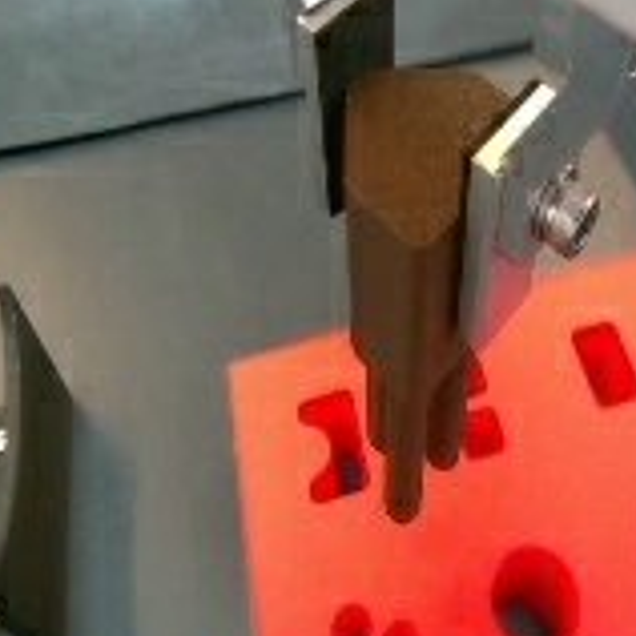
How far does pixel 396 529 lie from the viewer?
0.262 metres

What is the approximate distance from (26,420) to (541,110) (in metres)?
0.274

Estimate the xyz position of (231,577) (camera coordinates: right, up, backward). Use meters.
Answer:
(-0.043, -0.097, -0.312)

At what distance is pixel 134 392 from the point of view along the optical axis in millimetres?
372

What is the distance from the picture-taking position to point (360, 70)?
141mm

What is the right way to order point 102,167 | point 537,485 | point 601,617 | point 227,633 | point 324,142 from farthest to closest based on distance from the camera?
point 102,167 > point 227,633 > point 537,485 > point 601,617 > point 324,142

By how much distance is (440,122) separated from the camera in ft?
0.420

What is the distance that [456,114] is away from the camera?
129 millimetres

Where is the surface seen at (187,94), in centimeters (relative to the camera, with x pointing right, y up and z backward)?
(-9.5, 12.3, -48.1)

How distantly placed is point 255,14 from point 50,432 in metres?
0.273

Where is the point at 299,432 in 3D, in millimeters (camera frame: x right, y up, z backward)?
(-8, -40, -290)

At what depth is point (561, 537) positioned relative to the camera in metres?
0.253

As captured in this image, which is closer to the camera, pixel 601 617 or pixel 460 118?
pixel 460 118

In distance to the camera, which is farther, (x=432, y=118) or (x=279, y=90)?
(x=279, y=90)

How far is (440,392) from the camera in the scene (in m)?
0.168

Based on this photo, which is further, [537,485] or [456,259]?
[537,485]

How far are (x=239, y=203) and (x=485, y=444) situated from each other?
22.0 cm

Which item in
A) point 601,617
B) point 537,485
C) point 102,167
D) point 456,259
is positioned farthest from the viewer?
point 102,167

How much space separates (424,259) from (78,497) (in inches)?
11.14

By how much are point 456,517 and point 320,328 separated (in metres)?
0.145

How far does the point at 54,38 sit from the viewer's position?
1.563 ft

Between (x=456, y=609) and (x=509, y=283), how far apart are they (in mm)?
150

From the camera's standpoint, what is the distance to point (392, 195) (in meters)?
0.119
